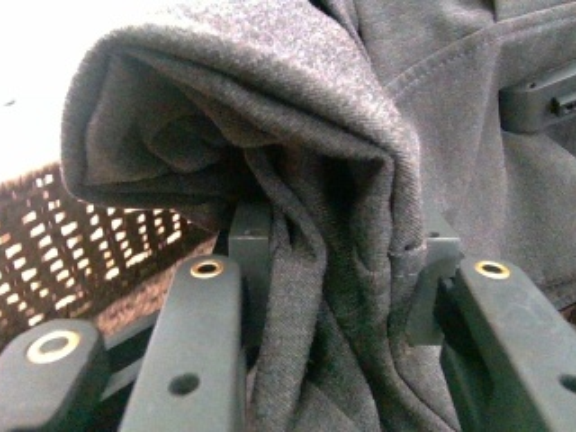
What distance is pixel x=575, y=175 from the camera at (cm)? 16.9 centimeters
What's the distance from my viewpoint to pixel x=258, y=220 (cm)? 8.5 centimeters
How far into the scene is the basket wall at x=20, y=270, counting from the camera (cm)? 22.3 centimeters
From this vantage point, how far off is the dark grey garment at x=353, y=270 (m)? 0.083 meters
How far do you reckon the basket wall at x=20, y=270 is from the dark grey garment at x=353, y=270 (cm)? 21.5 centimeters
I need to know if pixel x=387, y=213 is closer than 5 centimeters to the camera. No
